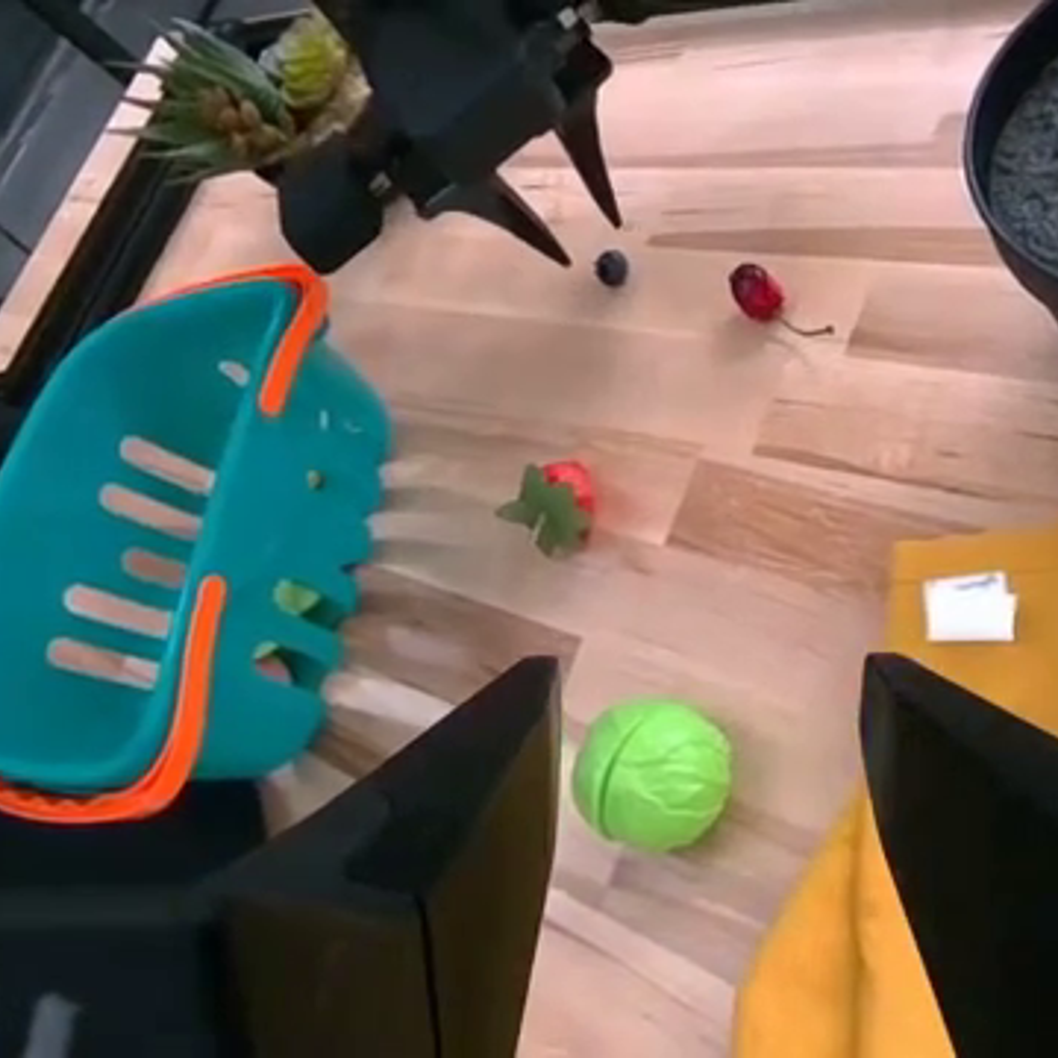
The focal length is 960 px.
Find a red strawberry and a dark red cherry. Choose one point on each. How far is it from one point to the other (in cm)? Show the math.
Red strawberry: at (551, 501), depth ≈ 37.0 cm
Dark red cherry: at (759, 292), depth ≈ 38.2 cm
Difference in the image plane ≈ 11.7 cm
Depth difference = 38.2 − 37.0 = 1.2 cm
Straight-line distance = √(difference in the image plane² + depth difference²) = √(11.7² + 1.2²) = 11.8 cm
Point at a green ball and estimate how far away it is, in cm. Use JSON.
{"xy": [650, 771], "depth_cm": 29.8}
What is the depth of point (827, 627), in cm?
33.1
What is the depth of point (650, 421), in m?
0.402
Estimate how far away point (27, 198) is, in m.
3.104
